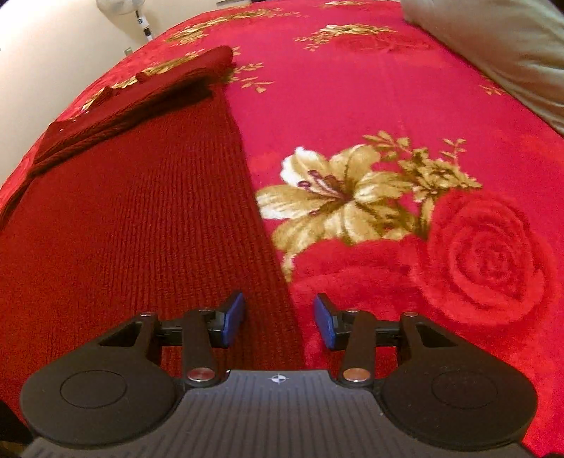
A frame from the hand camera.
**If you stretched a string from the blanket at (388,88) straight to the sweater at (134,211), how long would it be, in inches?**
14.3 inches

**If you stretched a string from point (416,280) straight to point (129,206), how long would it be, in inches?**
10.4 inches

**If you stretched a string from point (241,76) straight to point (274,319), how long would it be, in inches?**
15.6 inches

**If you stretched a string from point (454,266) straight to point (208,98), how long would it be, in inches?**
13.8 inches

